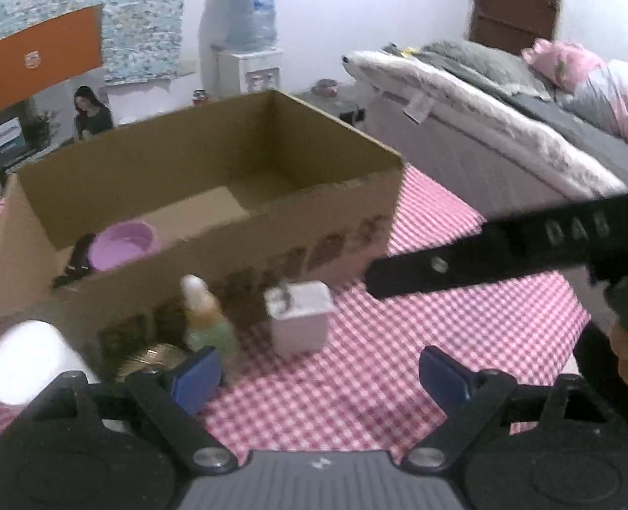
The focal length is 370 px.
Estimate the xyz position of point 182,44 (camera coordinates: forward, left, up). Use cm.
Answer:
(154.7, 65.7, 105.9)

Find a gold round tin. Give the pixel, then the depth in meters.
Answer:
(150,357), 0.214 meters

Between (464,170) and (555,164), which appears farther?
(464,170)

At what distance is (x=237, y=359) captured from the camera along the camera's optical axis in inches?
9.48

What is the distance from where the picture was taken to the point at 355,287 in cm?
32.5

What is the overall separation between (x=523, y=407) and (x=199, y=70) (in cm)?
199.6

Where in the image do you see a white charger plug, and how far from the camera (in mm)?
(300,324), 249 mm

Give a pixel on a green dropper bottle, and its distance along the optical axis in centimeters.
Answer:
(207, 318), 20.6 centimeters

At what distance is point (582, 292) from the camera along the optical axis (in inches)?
21.07

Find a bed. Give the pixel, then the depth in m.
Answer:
(511, 129), 0.551 m

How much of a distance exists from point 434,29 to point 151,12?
1.963 metres

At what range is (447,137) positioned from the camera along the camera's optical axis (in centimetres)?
69.1

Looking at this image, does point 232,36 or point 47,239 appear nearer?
point 47,239

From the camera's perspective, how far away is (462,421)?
73mm

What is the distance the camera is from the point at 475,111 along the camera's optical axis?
0.600 metres

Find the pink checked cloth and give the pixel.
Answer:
[414,349]

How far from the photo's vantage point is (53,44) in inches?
29.11

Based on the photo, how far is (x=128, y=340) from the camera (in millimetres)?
216

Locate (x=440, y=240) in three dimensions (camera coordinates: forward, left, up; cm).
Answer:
(37.8, -13.5, 1.6)

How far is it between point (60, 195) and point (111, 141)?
0.082 m

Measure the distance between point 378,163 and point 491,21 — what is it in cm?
299.9

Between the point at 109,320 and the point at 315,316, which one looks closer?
the point at 109,320

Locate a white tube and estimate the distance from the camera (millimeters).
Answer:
[28, 367], 135 millimeters
